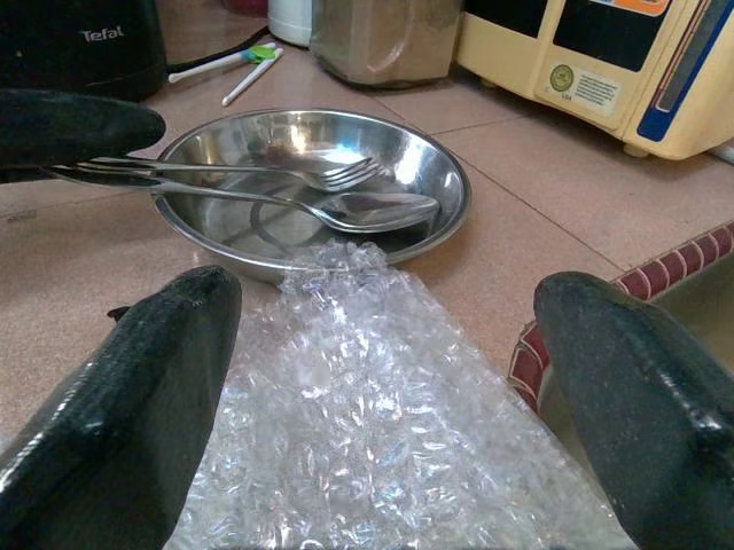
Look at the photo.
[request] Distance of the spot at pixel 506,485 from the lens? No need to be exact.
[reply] About 11 cm.
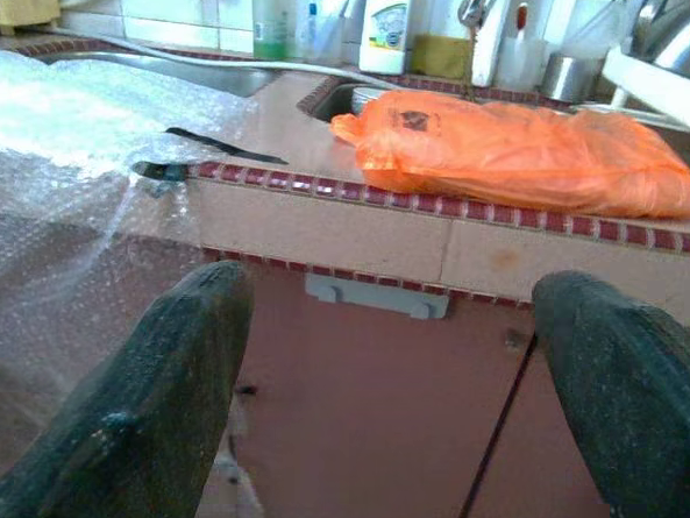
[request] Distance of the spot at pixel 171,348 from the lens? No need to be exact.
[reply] About 7 cm.
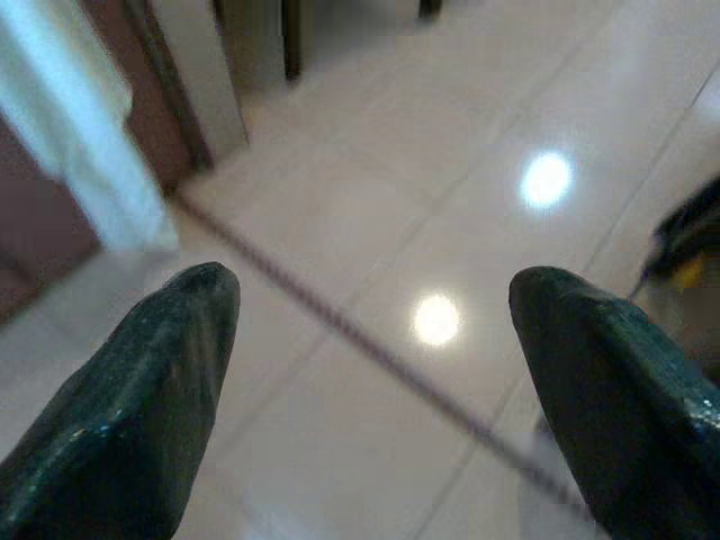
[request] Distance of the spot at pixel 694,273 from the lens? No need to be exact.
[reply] About 81 cm.
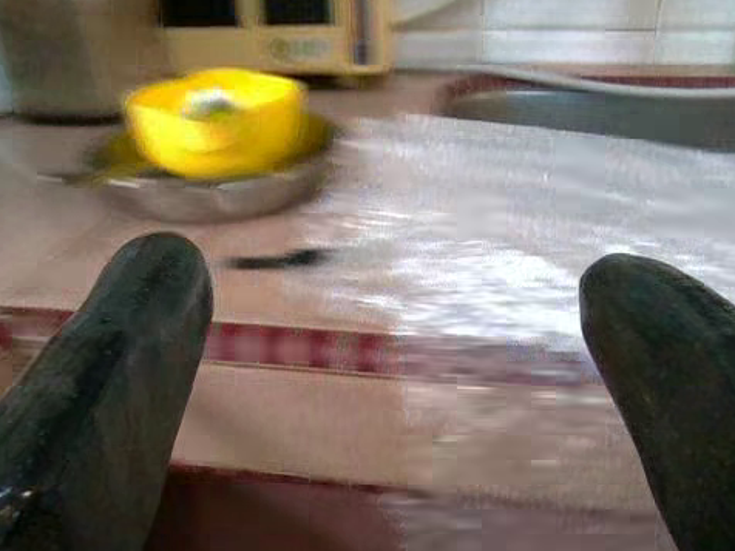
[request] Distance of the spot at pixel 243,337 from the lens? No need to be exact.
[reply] About 27 cm.
